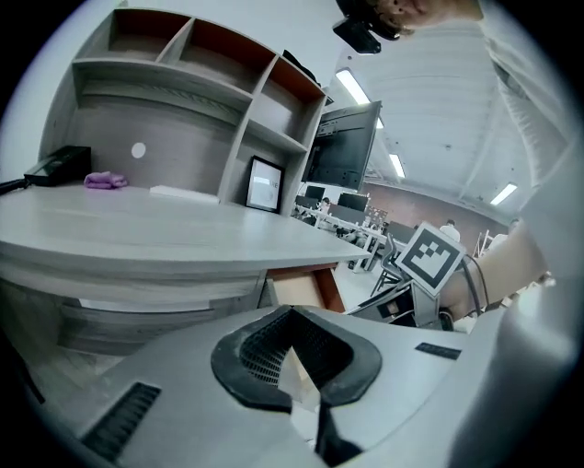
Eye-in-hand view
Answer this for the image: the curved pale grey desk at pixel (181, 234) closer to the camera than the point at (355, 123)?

yes

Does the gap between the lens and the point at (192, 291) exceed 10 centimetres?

yes

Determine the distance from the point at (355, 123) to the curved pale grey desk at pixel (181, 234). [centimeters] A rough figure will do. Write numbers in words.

one hundred seventeen centimetres

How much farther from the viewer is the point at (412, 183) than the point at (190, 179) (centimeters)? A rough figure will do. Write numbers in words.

three hundred twenty-four centimetres

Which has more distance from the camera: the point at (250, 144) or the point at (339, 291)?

the point at (250, 144)

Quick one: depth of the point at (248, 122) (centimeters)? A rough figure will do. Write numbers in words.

thirty-four centimetres

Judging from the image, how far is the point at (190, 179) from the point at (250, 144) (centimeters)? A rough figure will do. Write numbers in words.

twenty-five centimetres

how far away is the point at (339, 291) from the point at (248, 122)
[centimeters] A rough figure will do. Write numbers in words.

fifty-four centimetres

